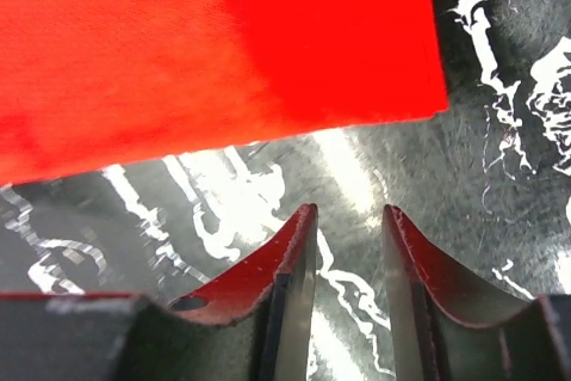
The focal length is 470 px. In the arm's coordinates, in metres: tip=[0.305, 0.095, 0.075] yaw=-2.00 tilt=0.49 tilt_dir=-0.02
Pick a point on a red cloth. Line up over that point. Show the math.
Red cloth: at (162, 10)
Where the gripper would land: (379, 143)
Offset right in the image ~ -0.088 m
Offset up in the image ~ 0.056 m
Image right, in the arm's axes = (cos(yaw), sin(yaw)) = (cos(-2.00), sin(-2.00)) = (-0.416, -0.909)
Image up, in the arm's axes = (-sin(yaw), cos(yaw)) = (0.909, -0.416)
Move = offset right * image right + offset up * image up = -0.088 * (-0.416, -0.909) + 0.056 * (0.909, -0.416) = (0.088, 0.057) m
New position = tip + move = (0.305, 0.095) + (0.088, 0.057) = (0.393, 0.152) m
Distance to move = sqrt(0.088**2 + 0.057**2) = 0.105 m
Lined up before the move (within 0.02 m)? 0.105 >= 0.02, so no
